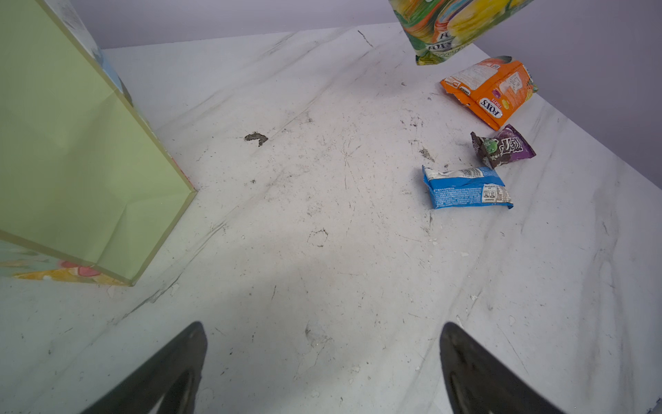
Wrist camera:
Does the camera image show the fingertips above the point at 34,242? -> No.
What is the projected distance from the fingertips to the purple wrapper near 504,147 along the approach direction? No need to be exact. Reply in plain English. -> The axial distance from the jaws to the purple wrapper near 504,147 is 11 in.
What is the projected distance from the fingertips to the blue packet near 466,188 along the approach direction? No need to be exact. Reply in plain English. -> The axial distance from the jaws to the blue packet near 466,188 is 8 in.
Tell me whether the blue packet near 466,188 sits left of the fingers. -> no
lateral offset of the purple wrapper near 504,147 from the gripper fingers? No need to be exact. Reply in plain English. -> The side offset from the fingertips to the purple wrapper near 504,147 works out to 10 in right.
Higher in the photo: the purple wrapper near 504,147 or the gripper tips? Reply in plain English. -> In the photo, the purple wrapper near 504,147 appears higher than the gripper tips.
